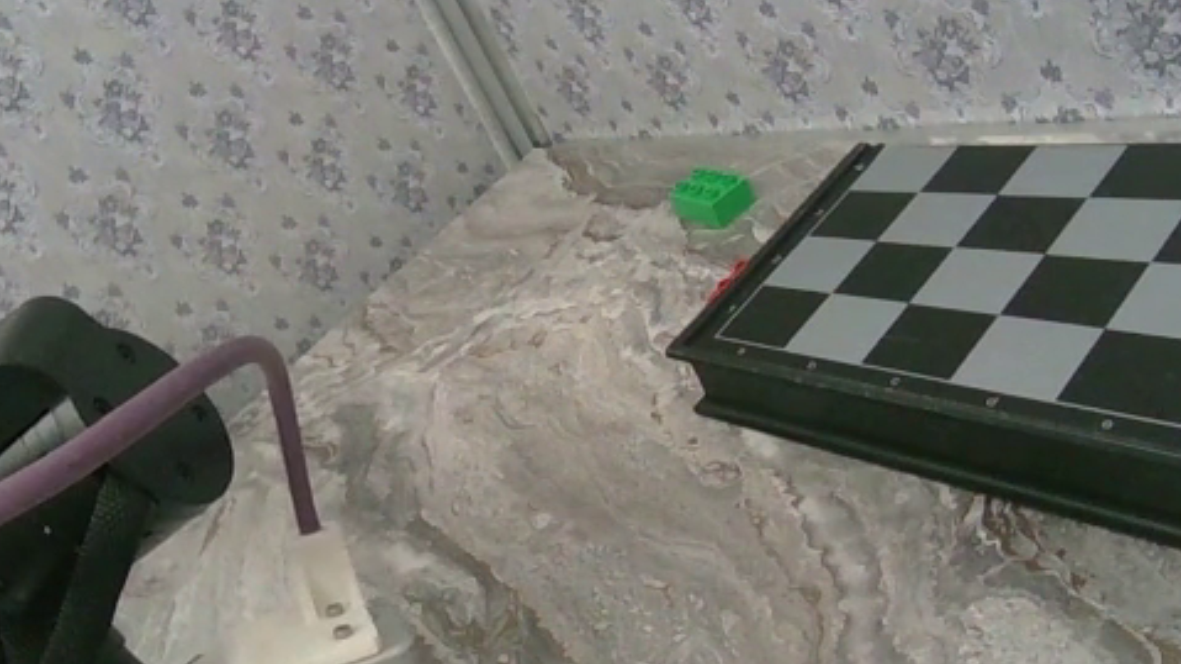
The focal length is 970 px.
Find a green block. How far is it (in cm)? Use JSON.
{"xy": [716, 196], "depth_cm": 61.9}
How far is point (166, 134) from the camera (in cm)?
75.3
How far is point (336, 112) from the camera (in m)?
0.84
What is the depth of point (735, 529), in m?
0.42
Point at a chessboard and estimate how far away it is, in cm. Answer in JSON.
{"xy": [982, 312], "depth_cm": 38.9}
